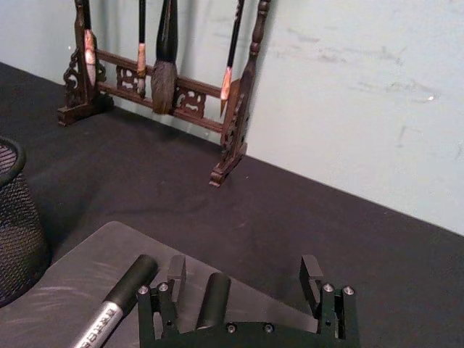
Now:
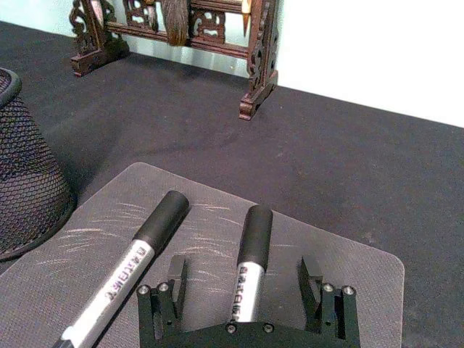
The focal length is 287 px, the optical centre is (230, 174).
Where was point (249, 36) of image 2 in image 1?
[225, 117]
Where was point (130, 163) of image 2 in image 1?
[107, 221]
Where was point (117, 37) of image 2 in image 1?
[104, 93]
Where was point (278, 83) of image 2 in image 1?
[247, 153]
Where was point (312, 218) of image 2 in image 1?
[265, 287]
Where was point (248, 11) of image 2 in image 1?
[225, 97]
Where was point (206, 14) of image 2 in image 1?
[190, 93]
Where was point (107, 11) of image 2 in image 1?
[99, 71]
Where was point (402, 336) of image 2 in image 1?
out of view
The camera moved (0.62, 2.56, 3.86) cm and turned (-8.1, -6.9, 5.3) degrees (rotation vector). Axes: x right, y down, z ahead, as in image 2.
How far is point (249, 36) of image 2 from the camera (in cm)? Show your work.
Same point in image 1: (225, 117)
Lens distortion: small
With the camera's turn undone = (225, 117) rotated by (8.1, 6.9, -5.3) degrees = (253, 72)
Parallax in y = 72 − 36 = 36 px
Pixels from centre = 72 − 174 = -102 px
Depth = (focal length × move down − pixels from centre × move ahead) / parallax = (287 × 2.56 − (-102) × 3.86) / 36 = (734.72 − (-393.72)) / 36 = 1128.44 / 36 = 31.3 cm
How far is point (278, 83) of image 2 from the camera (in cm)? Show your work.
Same point in image 1: (247, 153)
Lens distortion: small
With the camera's turn undone = (247, 153) rotated by (8.1, 6.9, -5.3) degrees = (279, 108)
Parallax in y = 108 − 83 = 25 px
Pixels from centre = 108 − 174 = -66 px
Depth = (focal length × move down − pixels from centre × move ahead) / parallax = (287 × 2.56 − (-66) × 3.86) / 25 = (734.72 − (-254.76)) / 25 = 989.48 / 25 = 39.6 cm
